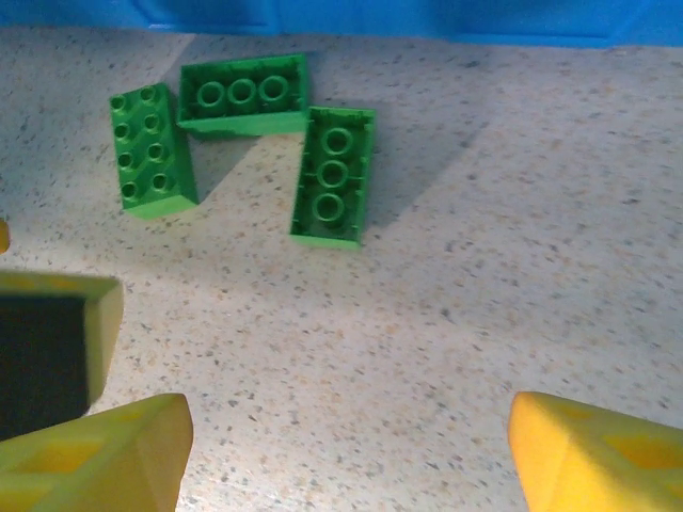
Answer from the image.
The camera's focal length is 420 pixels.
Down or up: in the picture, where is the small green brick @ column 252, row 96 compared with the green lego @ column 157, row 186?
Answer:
up
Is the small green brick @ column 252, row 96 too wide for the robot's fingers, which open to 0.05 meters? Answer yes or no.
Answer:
No
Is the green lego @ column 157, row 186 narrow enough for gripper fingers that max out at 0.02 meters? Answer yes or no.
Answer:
No
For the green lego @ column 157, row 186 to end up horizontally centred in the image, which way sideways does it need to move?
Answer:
right
